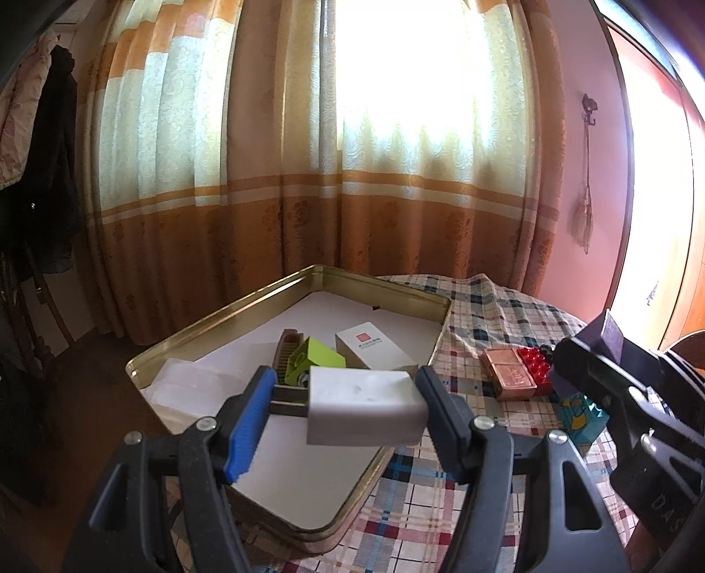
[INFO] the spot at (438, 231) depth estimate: 682 millimeters.
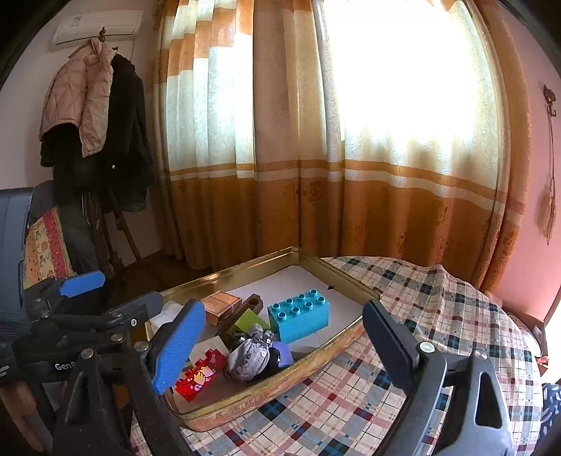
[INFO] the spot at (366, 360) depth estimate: 227 millimeters.
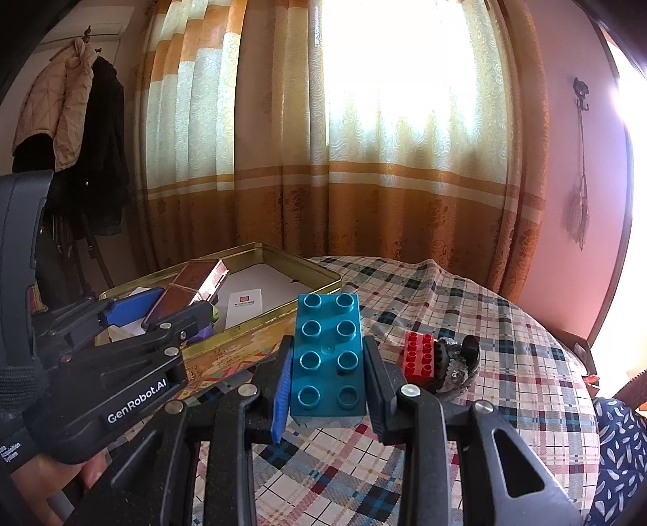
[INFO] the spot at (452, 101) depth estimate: 464 millimeters.
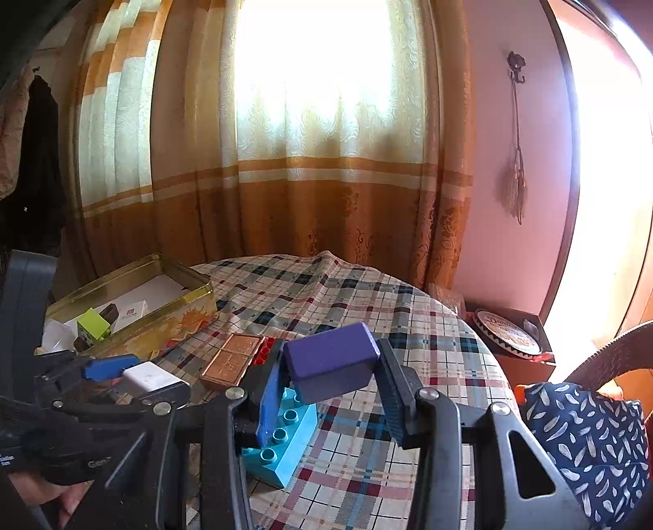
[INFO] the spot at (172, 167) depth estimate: 606 millimeters.
